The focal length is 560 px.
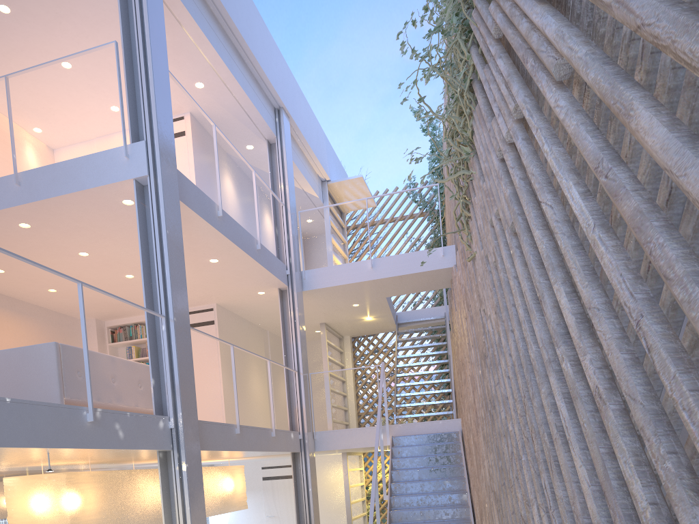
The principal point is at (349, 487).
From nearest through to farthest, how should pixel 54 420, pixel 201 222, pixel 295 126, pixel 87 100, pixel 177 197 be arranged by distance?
pixel 54 420 → pixel 177 197 → pixel 201 222 → pixel 87 100 → pixel 295 126

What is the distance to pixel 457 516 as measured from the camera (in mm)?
3609

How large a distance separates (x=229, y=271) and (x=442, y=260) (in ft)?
5.34

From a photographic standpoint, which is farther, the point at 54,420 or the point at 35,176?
the point at 35,176

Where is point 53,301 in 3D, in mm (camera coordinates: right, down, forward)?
(-2347, -1474, 4454)

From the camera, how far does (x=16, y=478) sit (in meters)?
3.24

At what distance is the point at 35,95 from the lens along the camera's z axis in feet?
12.4

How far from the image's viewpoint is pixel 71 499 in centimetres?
318

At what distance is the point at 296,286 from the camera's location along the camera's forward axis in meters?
4.49

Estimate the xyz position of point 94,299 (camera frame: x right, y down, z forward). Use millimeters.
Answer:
(-2033, -1499, 4478)

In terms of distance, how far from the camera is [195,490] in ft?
9.25

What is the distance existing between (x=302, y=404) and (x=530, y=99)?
3.48m

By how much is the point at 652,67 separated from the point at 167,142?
271 cm

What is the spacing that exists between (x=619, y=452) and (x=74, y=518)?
3152 mm

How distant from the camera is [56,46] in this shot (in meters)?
3.37

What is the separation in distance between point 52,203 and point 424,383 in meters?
3.27

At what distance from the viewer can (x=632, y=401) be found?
2.09 ft

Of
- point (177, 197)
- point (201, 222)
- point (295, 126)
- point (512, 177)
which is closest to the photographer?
point (512, 177)

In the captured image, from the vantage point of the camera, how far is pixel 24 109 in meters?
3.92

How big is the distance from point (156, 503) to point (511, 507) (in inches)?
114

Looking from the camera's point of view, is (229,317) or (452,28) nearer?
(452,28)

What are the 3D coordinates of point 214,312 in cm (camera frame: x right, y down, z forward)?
(-116, -150, 481)

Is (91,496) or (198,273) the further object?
(198,273)
